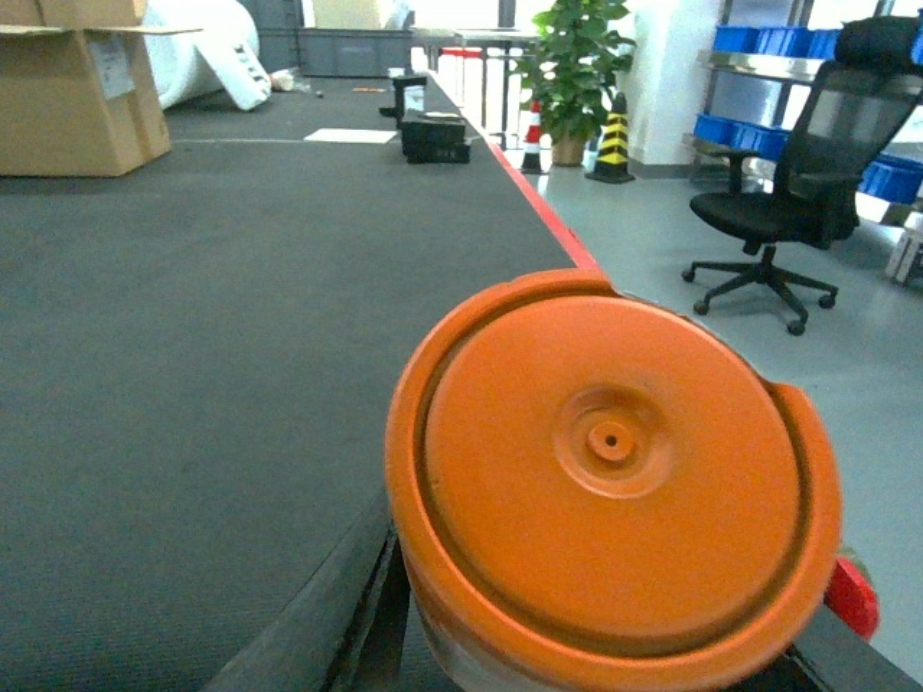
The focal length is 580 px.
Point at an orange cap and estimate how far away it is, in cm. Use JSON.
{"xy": [616, 500], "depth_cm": 6.3}
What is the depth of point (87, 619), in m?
0.319
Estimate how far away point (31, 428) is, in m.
0.451
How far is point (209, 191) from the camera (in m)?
1.037
